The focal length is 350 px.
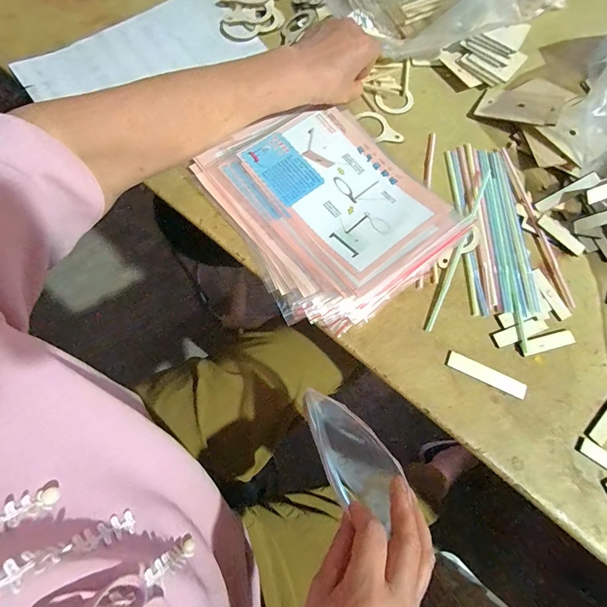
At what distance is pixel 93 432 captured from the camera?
0.271 meters

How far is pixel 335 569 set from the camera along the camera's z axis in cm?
25.4

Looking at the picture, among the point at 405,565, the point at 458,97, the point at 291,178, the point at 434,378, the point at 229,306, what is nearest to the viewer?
the point at 405,565

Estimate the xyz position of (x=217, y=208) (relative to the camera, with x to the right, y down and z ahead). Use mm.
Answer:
(-96, -106, 392)

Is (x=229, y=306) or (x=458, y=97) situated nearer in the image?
(x=458, y=97)

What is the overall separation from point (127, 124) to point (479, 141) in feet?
1.302

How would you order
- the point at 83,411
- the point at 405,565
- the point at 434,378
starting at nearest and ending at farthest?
1. the point at 405,565
2. the point at 83,411
3. the point at 434,378

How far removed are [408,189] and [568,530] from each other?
1.208 feet

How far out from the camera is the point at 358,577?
22.9 centimetres

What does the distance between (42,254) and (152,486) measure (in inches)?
8.34

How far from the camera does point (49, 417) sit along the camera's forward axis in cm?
24.1

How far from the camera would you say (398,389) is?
34.7 centimetres

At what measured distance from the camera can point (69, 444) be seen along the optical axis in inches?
9.90

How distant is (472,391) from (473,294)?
104 mm

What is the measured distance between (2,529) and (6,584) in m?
0.036

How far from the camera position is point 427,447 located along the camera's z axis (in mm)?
971

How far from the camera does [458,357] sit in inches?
14.07

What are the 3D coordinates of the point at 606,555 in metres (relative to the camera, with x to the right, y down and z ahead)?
(0.264, 0.219, 0.305)

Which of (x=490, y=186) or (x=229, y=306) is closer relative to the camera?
(x=490, y=186)

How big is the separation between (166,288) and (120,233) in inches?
9.56

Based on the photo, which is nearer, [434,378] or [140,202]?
[434,378]

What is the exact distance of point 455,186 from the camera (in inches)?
16.22

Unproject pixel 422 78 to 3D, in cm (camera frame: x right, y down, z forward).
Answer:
(15.7, -29.8, 46.3)
